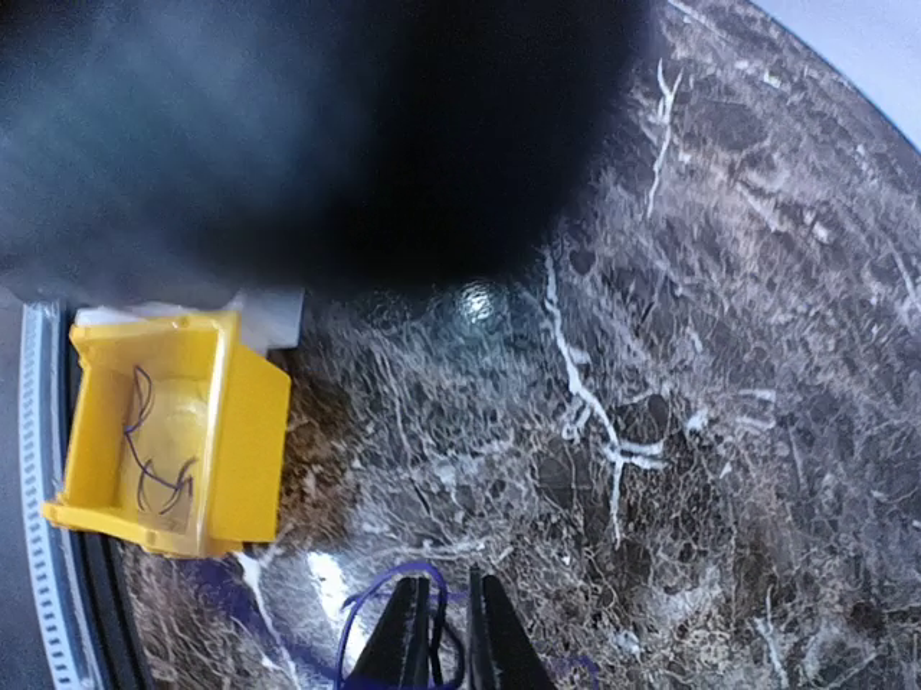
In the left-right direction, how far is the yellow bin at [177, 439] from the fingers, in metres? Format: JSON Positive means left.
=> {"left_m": 0.182}
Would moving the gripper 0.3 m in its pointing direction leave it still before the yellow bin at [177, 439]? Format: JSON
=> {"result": false}
